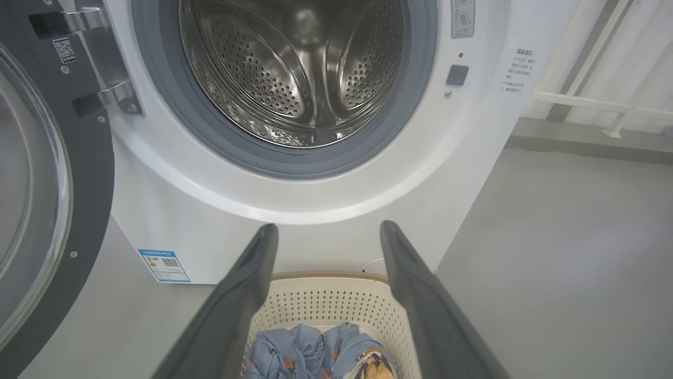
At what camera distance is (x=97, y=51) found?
0.811ft

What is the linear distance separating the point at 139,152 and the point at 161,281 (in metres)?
0.306

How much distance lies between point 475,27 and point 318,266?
425 millimetres

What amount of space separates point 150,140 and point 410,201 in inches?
14.43

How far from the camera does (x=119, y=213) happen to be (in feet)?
1.240

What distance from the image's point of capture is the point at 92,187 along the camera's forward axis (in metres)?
0.257

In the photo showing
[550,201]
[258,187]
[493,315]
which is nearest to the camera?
[258,187]

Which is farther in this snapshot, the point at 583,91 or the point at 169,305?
the point at 583,91

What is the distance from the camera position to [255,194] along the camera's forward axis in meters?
0.388

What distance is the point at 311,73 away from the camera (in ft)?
1.711

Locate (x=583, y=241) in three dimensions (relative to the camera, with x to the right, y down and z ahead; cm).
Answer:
(73.3, 17.7, 71.4)

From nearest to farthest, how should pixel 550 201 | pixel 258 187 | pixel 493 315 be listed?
pixel 258 187, pixel 493 315, pixel 550 201

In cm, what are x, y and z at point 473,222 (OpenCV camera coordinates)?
(41.2, 12.2, 74.7)

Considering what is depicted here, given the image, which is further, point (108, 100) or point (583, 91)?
point (583, 91)

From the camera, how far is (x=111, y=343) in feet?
1.398

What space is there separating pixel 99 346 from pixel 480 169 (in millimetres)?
686

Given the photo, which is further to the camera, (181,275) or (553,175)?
(553,175)

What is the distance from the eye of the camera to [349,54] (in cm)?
51.4

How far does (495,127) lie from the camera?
1.031 feet

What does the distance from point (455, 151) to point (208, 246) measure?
16.14 inches

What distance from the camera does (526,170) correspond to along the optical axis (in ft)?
3.340

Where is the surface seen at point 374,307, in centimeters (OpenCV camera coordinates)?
(7.4, 22.5, 45.7)

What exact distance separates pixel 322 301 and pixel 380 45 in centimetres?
48.7
